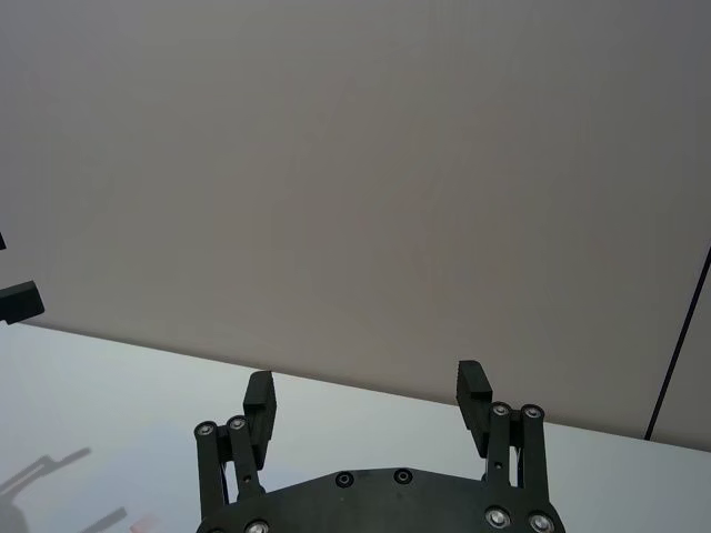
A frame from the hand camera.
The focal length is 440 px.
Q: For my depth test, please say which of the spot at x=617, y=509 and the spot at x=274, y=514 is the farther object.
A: the spot at x=617, y=509
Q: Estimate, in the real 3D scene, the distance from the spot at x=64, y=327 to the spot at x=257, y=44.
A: 485 millimeters
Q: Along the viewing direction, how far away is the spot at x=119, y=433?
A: 418 millimeters
